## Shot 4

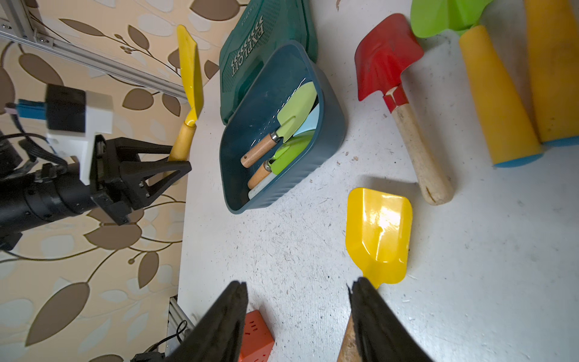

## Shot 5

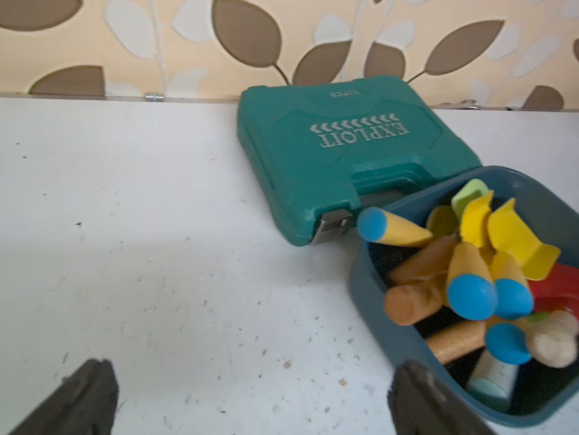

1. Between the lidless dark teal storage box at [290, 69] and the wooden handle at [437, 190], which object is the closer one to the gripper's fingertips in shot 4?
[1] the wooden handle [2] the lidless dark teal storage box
[1] the wooden handle
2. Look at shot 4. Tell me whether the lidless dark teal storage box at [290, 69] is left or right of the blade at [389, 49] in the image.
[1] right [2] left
[2] left
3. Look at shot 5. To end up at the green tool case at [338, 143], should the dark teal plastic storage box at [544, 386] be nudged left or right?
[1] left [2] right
[1] left
